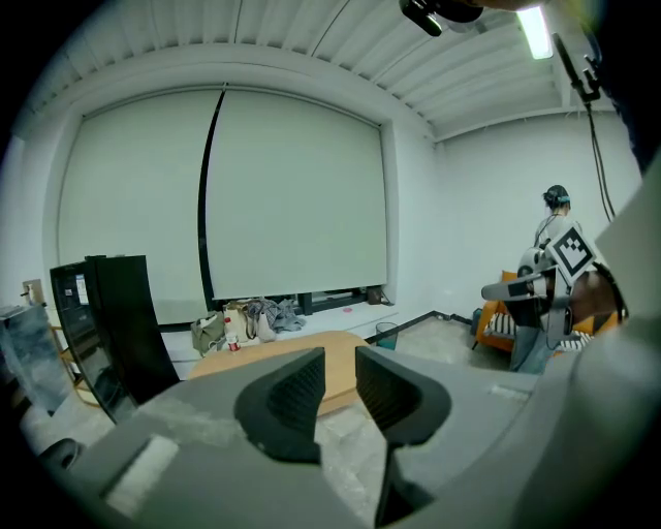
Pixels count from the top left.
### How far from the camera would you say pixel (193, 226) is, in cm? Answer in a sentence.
The z-distance from the camera to pixel (193, 226) is 89.1 cm.

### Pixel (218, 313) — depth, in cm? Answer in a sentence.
Pixel (218, 313) is at a depth of 98.5 cm.

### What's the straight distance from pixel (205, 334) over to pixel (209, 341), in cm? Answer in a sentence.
A string stretched from pixel (205, 334) to pixel (209, 341) would measure 5.8 cm.

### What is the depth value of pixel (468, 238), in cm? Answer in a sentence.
Looking through the camera, pixel (468, 238) is about 171.2 cm away.

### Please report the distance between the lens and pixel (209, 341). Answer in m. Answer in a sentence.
The depth of pixel (209, 341) is 0.821 m.

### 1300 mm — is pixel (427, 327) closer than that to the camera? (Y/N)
N

